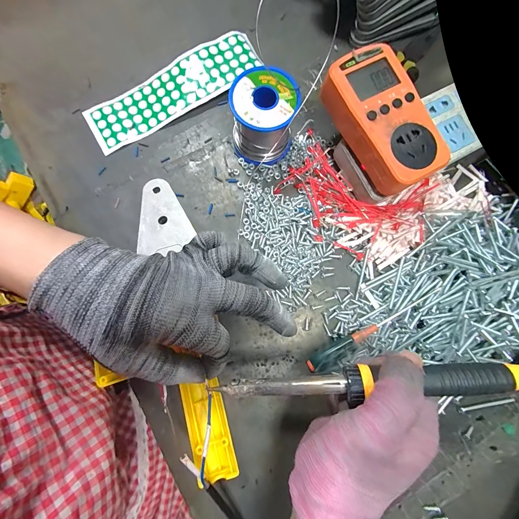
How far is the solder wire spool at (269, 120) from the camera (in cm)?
26.8
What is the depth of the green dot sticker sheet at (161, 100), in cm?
29.9
